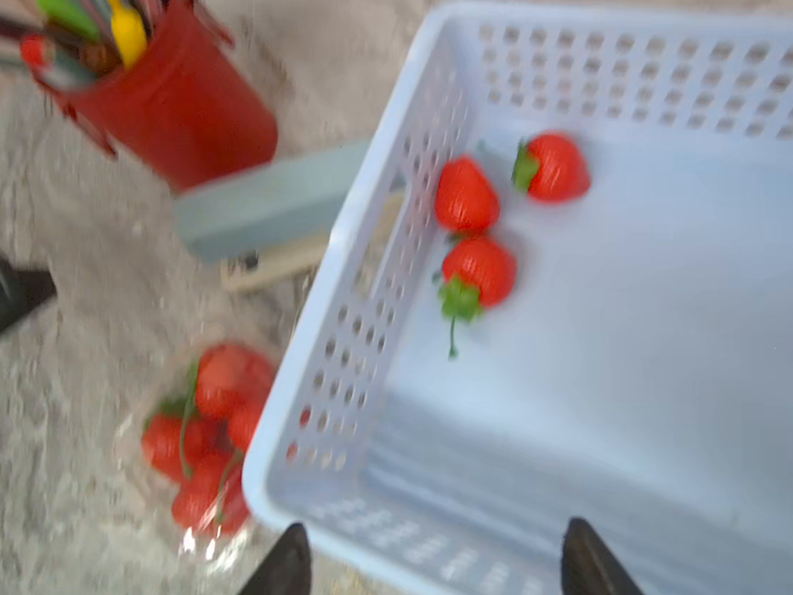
Operator: Give me the side offset to the container @ column 181, row 109, measured from the fingertips. I need it in cm.
Robot: About 16.0 centimetres to the left.
Operator: Give me the in-plane correction for aiming the gripper at the strawberry @ column 550, row 174. I need it in cm.
Robot: Shift it 6.1 centimetres to the right and 1.5 centimetres up.
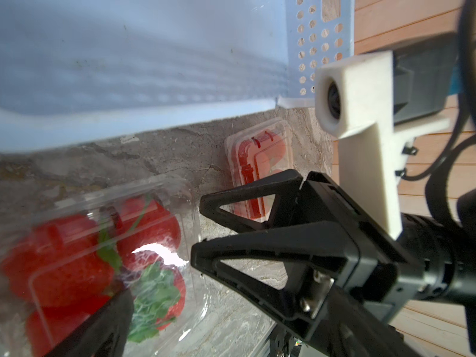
Operator: Give me the side offset to the container @ column 258, row 148, measured from the fingertips. I need it in cm.
Robot: About 2.7 centimetres to the right.
